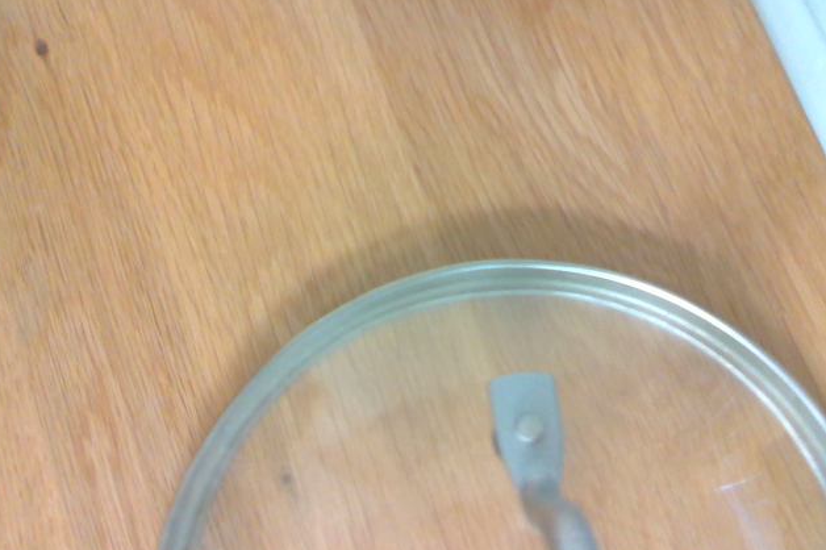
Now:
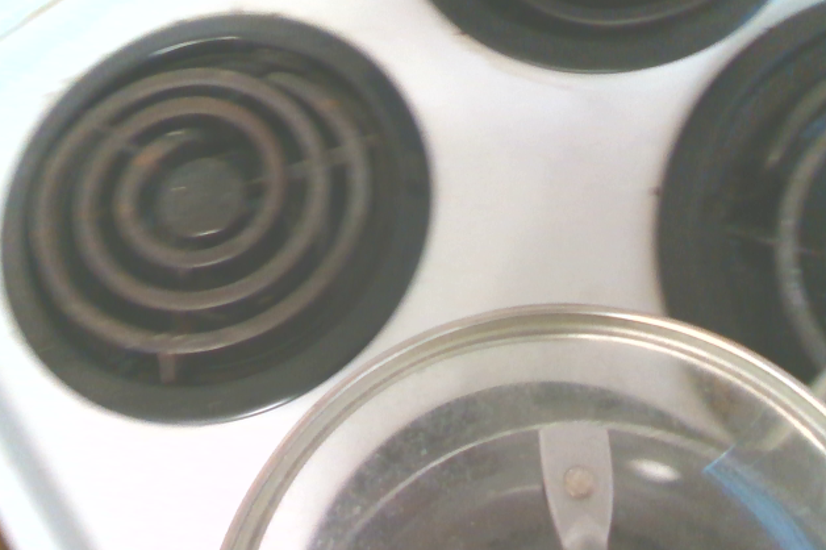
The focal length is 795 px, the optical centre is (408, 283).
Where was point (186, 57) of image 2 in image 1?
out of view
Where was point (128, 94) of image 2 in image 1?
out of view
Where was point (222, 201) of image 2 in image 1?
out of view
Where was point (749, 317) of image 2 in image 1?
out of view
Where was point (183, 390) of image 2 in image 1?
out of view
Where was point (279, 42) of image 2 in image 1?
out of view
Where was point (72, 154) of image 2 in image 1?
out of view
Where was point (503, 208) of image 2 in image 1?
out of view
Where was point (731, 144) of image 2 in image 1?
out of view
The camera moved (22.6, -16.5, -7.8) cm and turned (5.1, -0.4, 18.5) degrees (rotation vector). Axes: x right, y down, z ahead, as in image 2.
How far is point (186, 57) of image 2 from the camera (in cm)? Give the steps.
Same point in image 1: out of view, so can't triangulate
Estimated depth ~ 35.2 cm
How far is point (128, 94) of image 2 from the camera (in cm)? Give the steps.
Same point in image 1: out of view, so can't triangulate
Estimated depth ~ 34.3 cm
